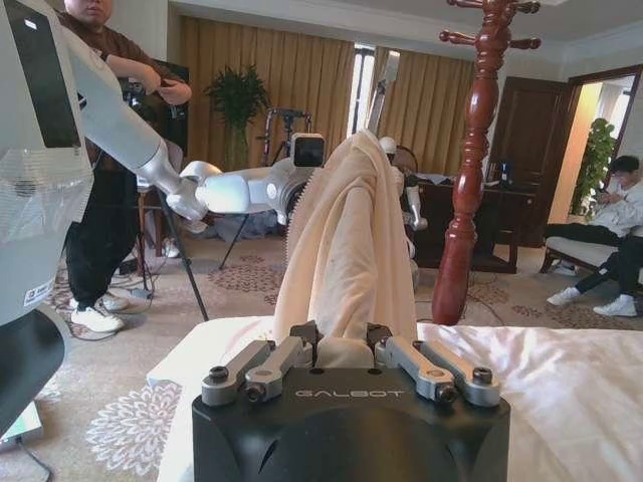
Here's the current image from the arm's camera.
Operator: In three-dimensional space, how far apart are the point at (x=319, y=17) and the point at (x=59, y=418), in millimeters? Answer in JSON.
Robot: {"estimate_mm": 4270}
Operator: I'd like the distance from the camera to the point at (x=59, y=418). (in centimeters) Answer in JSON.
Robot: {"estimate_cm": 136.0}
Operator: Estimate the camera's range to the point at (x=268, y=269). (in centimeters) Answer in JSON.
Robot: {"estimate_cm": 317.2}
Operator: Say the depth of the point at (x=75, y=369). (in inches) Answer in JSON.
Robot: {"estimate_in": 64.6}
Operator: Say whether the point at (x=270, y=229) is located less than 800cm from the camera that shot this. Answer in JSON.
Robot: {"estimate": true}
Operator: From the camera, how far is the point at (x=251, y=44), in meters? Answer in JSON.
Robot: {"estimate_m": 4.682}
